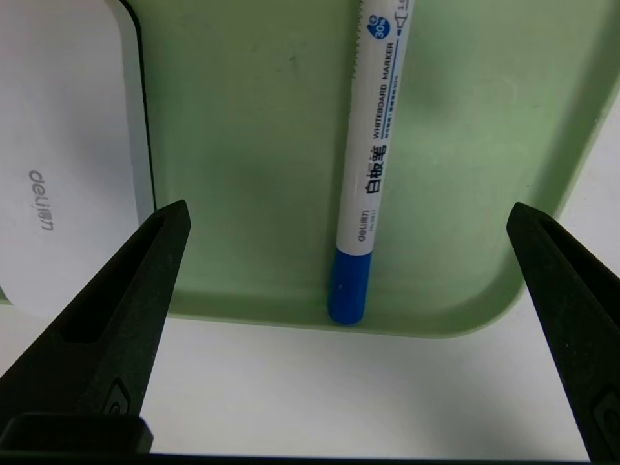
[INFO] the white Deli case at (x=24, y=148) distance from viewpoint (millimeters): 131
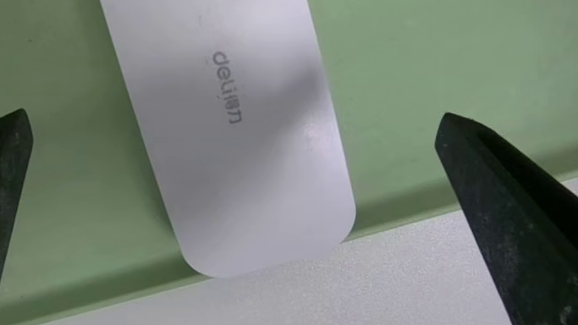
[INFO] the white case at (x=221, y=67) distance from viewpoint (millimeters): 165
